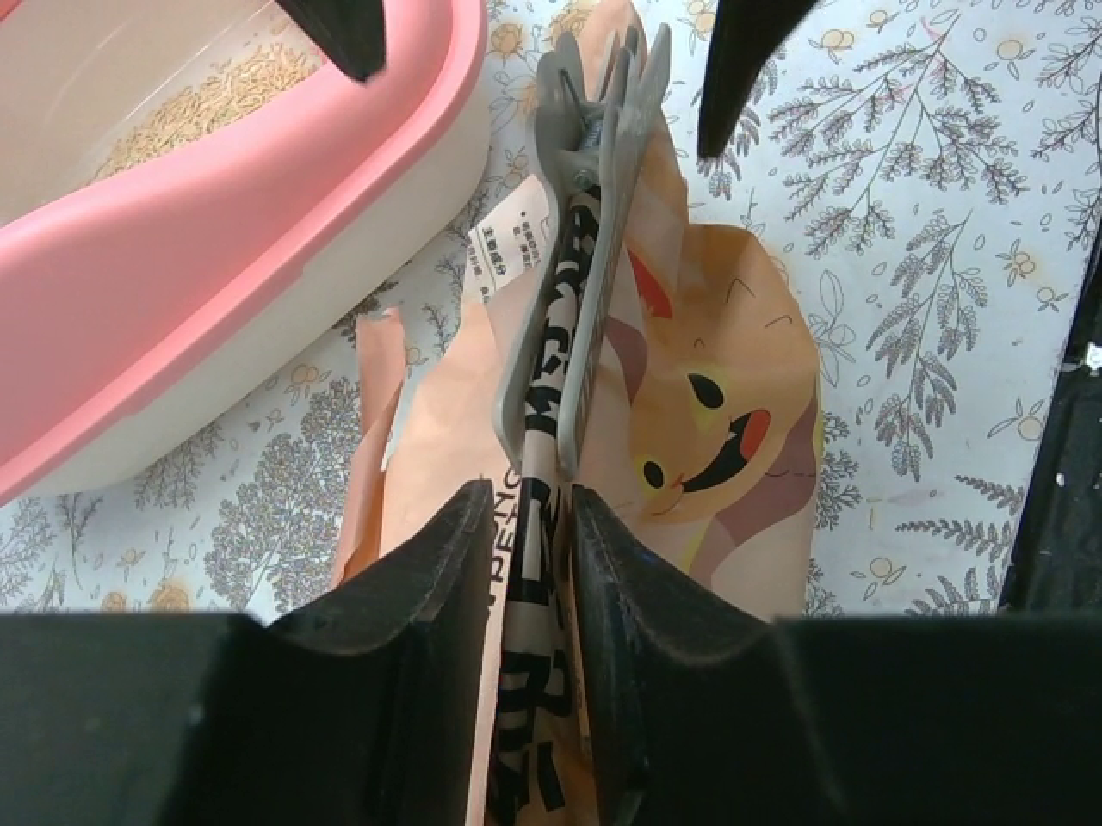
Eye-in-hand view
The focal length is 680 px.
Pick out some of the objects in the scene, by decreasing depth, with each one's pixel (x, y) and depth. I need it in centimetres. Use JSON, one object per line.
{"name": "pink and white container", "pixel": [142, 303], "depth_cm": 26.2}
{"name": "gray plastic clip", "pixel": [577, 141], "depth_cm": 16.0}

